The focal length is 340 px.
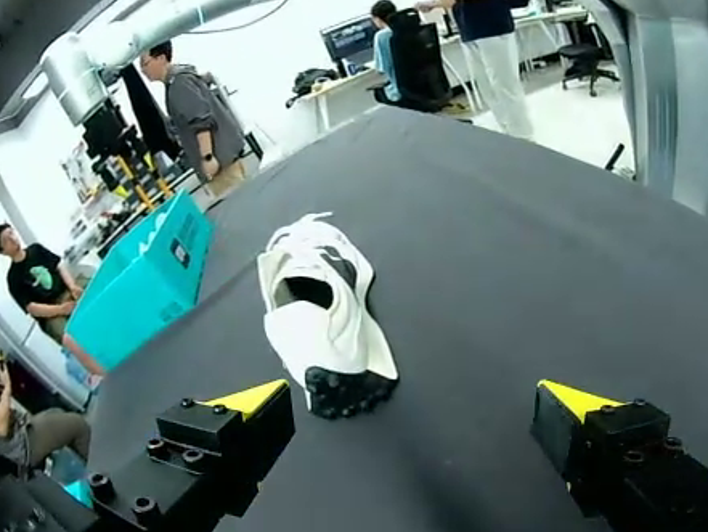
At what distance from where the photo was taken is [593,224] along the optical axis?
0.309 m

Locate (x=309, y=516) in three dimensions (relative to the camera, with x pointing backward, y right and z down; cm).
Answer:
(-22.6, -4.8, 20.7)

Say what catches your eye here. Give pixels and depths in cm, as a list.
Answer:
- shoe (326, 317): 25.4 cm

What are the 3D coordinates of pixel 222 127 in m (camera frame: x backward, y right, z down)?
(-1.690, -0.763, -0.750)

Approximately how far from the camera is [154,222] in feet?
2.674

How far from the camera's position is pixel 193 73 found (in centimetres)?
150.8

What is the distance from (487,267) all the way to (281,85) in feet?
10.241

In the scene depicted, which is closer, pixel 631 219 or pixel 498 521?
pixel 498 521

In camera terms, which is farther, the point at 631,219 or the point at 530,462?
the point at 631,219

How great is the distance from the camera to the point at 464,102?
3001mm

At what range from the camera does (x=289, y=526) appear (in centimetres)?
22.5

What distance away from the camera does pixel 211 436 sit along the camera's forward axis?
0.070 meters

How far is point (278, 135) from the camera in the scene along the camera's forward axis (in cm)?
306.4

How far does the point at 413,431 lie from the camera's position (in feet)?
0.817

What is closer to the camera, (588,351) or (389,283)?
(588,351)

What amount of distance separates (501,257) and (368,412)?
212 mm

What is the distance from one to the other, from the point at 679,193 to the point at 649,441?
0.744m

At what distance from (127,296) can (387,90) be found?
7.632 feet
